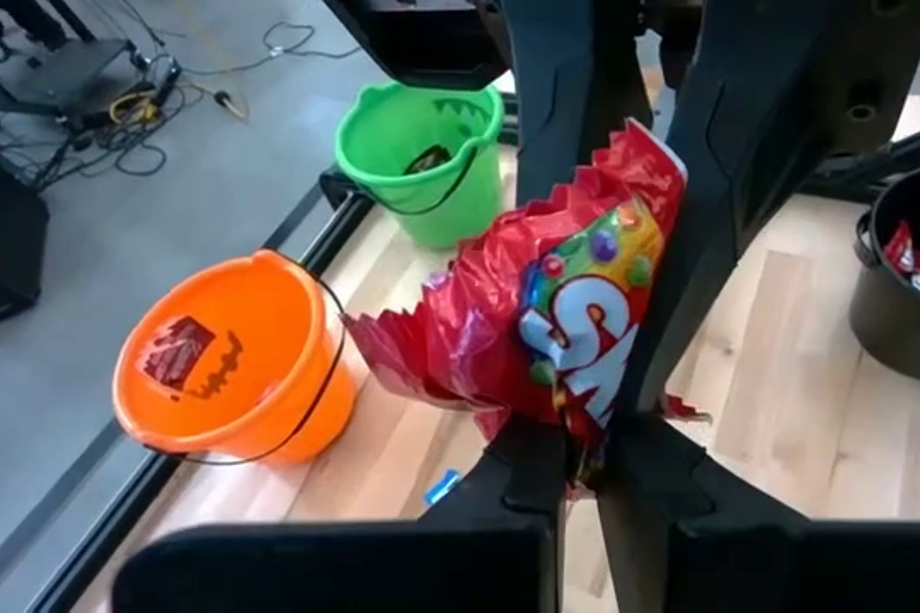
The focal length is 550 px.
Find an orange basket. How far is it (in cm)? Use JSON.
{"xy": [230, 382], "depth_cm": 51.2}
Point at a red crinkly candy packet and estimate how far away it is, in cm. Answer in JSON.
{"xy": [511, 341], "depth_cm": 7.9}
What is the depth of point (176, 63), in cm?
268.9
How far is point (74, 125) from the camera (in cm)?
253.1
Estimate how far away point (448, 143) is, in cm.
62.9
